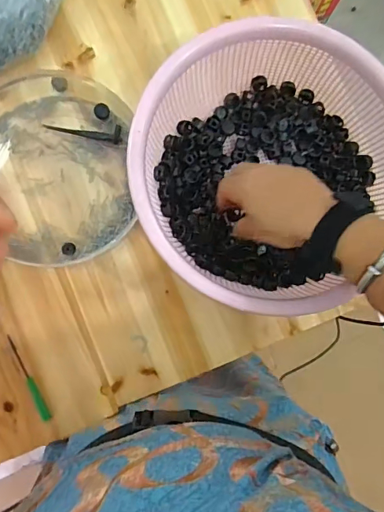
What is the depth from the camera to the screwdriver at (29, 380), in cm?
48.5
